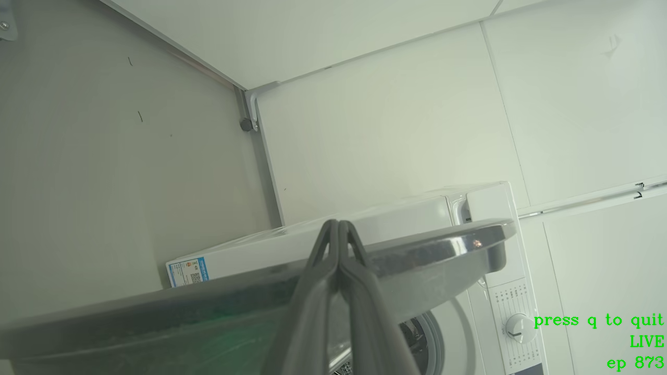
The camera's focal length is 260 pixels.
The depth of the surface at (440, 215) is 0.377 metres.
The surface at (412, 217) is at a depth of 0.385 metres.
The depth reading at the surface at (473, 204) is 0.423 metres.
